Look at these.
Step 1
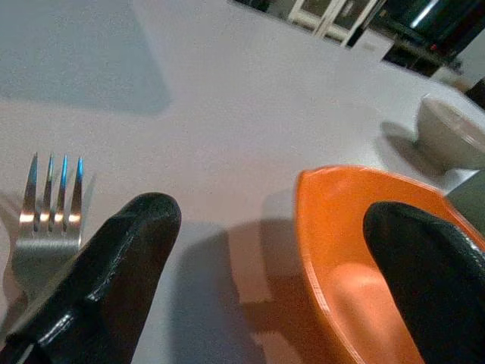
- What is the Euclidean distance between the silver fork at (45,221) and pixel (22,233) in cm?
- 1.0cm.
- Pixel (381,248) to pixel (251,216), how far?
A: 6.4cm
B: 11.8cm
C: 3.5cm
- B
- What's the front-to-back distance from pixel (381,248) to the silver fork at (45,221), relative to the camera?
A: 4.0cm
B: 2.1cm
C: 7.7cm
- A
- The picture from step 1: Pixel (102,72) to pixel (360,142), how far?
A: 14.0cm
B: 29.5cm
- B
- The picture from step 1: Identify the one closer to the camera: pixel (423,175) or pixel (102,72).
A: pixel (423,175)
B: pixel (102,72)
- B
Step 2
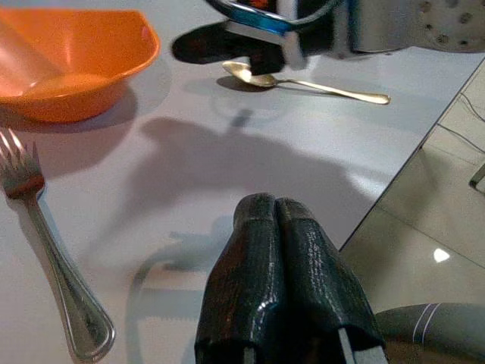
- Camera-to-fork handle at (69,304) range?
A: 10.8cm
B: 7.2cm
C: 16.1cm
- C
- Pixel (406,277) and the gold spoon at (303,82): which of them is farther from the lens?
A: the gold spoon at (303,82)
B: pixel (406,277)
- B
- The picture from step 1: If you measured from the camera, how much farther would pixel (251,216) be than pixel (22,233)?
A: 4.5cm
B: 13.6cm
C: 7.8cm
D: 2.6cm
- C
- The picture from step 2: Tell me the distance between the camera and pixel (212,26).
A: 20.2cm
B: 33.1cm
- A
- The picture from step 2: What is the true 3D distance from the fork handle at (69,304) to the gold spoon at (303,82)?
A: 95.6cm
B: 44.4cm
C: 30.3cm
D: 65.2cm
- C
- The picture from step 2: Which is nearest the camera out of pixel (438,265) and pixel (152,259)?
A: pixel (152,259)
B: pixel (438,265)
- A
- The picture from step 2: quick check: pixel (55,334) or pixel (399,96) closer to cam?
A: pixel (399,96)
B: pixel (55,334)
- B
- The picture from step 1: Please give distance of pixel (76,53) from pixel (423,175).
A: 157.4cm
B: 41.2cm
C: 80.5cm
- B
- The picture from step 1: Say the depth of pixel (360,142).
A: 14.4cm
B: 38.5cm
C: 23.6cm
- B
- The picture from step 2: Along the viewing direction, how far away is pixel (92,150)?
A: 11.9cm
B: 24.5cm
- B
